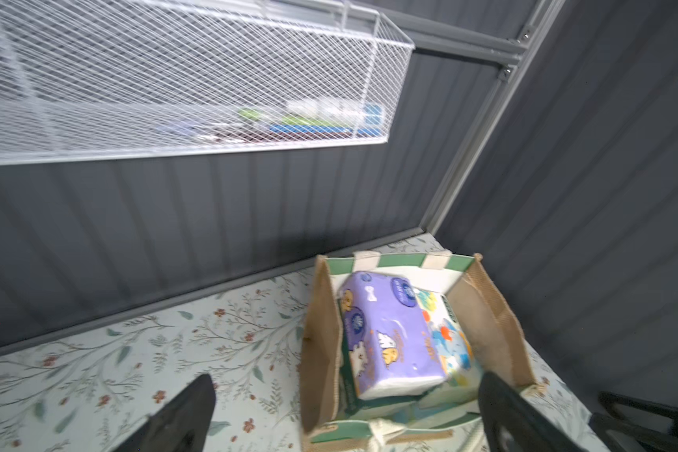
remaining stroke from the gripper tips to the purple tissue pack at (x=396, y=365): 138 mm
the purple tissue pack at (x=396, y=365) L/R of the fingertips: Right
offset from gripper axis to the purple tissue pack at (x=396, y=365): 57 mm to the right / 163 mm down
